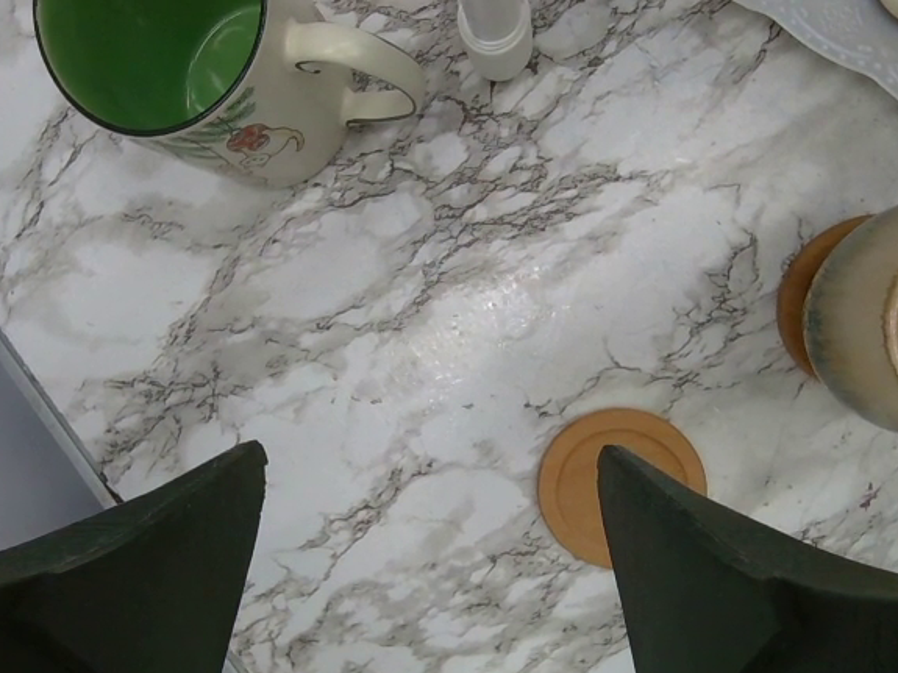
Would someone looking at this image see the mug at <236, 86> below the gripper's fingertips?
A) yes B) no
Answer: B
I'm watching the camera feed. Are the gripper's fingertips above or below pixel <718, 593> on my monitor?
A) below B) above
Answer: B
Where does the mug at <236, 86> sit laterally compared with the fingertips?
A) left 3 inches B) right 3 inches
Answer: A
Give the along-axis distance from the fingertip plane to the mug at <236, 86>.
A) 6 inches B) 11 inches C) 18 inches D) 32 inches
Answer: A
